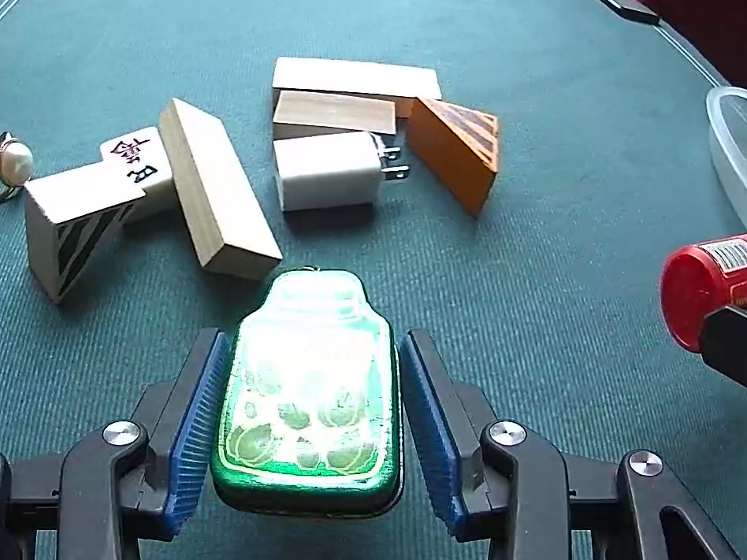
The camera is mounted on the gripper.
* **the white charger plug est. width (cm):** 3.2
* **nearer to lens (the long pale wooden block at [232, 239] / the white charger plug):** long pale wooden block
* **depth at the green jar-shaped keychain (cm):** 9.9
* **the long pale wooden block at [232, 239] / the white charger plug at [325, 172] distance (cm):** 5.2
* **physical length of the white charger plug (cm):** 4.5
